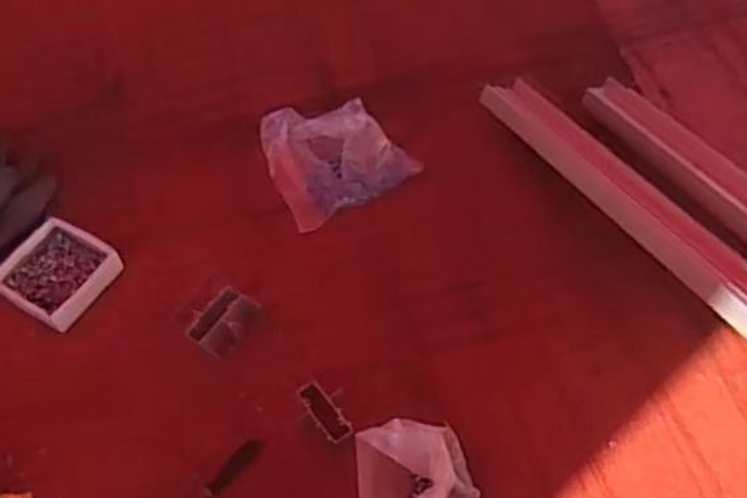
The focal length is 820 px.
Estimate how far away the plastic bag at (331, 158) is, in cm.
92.4
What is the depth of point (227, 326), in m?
0.81
